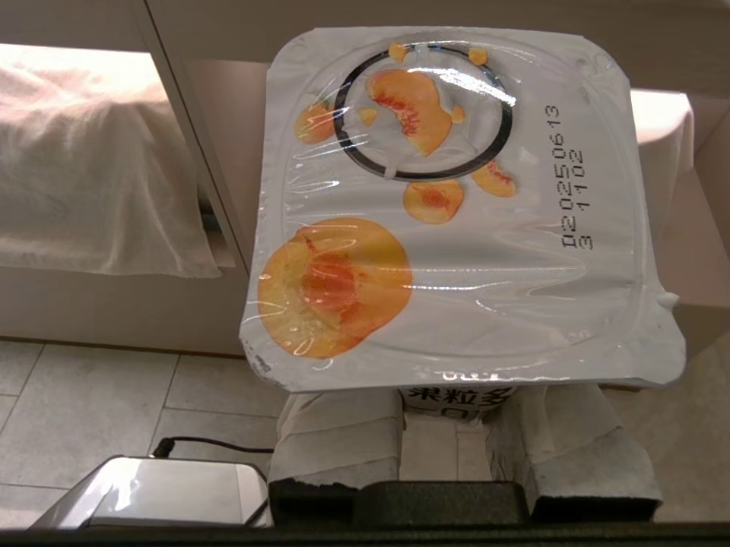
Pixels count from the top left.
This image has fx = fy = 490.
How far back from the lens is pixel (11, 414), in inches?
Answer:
Approximately 45 in.
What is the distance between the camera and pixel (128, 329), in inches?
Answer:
That's 43 in.
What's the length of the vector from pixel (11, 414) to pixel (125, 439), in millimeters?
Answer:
approx 272 mm
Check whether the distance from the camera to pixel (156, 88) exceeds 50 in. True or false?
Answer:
false
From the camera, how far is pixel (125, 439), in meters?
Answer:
Looks like 1.10 m.
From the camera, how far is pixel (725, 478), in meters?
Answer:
Depth: 1.03 m.
